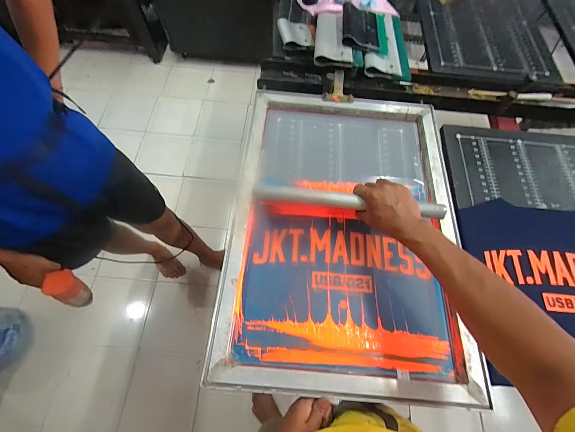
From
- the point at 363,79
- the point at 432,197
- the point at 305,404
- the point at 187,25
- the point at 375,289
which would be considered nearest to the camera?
the point at 305,404

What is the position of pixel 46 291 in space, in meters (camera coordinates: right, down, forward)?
(-0.565, 0.176, 0.639)

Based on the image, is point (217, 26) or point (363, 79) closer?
point (363, 79)

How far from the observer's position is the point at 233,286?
49.8 cm

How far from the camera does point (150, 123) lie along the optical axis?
1.671 meters

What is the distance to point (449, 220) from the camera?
0.565 m

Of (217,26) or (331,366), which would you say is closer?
(331,366)

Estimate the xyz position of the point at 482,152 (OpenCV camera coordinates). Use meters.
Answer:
(0.486, -0.159, 0.678)

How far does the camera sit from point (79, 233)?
74.4 cm

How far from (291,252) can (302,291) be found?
8.0 centimetres

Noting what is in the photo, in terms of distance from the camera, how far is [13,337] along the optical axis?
3.653ft

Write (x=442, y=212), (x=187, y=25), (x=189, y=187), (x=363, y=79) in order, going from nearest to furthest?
1. (x=442, y=212)
2. (x=363, y=79)
3. (x=189, y=187)
4. (x=187, y=25)

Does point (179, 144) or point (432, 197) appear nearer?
point (432, 197)

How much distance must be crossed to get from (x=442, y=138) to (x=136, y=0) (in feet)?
5.851

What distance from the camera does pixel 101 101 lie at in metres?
1.643

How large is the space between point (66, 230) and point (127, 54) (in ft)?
5.529

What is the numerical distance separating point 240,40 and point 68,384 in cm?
202.2

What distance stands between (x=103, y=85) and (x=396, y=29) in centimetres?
174.4

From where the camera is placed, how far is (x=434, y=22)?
0.865m

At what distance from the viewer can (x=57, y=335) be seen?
1.176 metres

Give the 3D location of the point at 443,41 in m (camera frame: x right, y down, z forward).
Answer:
(0.476, -0.531, 0.829)

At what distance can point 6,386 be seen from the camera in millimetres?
1135

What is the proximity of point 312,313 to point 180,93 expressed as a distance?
1.742 m
